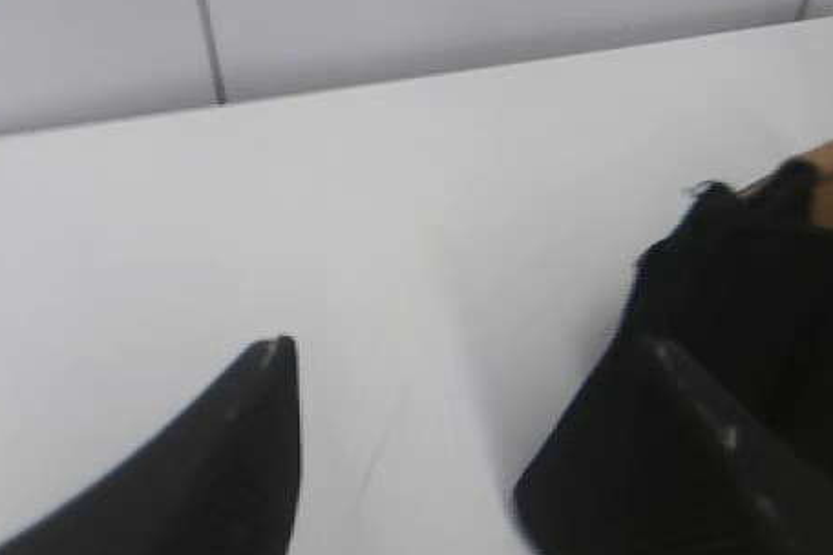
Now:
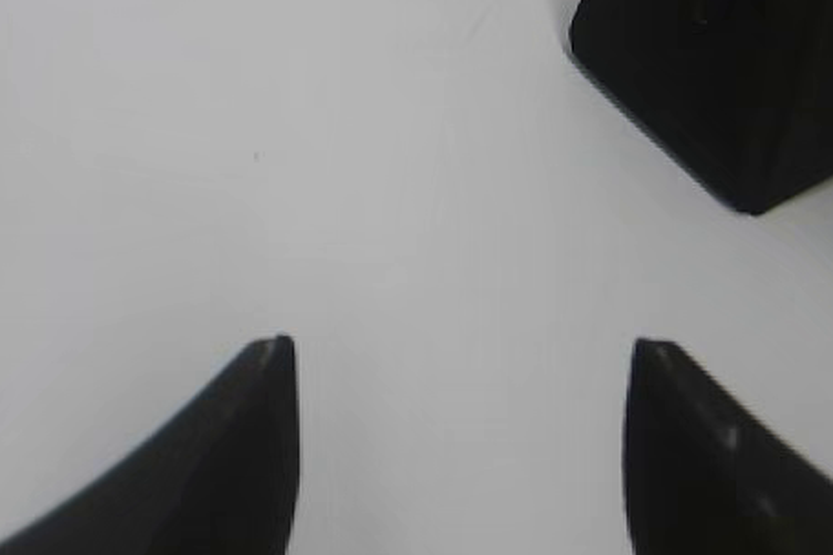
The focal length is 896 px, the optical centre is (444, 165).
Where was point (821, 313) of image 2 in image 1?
out of view
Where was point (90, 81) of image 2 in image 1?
out of view
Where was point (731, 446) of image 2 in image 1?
on the gripper
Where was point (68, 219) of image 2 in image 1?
out of view
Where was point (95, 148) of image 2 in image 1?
out of view
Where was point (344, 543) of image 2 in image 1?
out of view
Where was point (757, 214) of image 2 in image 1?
out of view
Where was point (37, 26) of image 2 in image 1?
out of view
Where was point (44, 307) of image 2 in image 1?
out of view
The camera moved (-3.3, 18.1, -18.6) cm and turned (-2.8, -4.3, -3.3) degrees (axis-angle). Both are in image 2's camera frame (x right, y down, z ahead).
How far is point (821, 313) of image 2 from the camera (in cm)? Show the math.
Same point in image 1: out of view, so can't triangulate
Estimated depth ≈ 39.9 cm
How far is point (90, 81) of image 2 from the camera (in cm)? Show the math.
Same point in image 1: out of view, so can't triangulate
Estimated depth ≈ 48.4 cm
